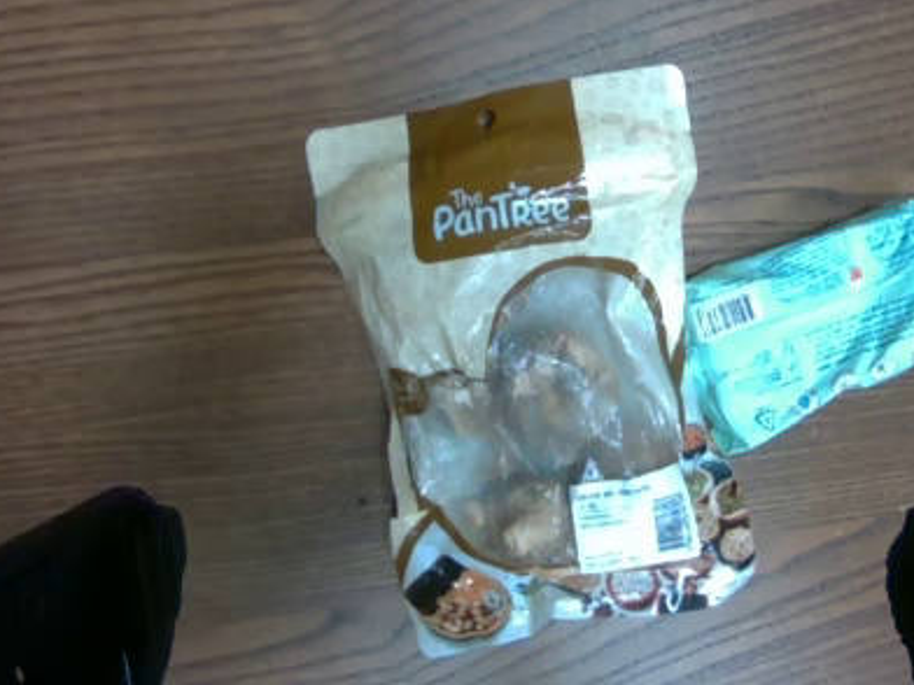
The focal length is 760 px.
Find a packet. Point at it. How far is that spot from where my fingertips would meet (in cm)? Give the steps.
Where the fingertips would meet: pixel (525, 535), depth ≈ 9.5 cm
Packet: pixel (500, 199), depth ≈ 29.0 cm
Forward = object depth - fingertip depth = 29.0 - 9.5 = 19.5 cm
Right of the fingertips ≈ -1.2 cm
Down from the fingertips ≈ -6.0 cm
Straight-line distance = √(forward² + right² + down²) = √(19.5² + (-1.2)² + (-6.0)²) = 20.4 cm
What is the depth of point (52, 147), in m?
0.304
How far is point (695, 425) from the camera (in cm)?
31.6
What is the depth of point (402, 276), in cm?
29.3
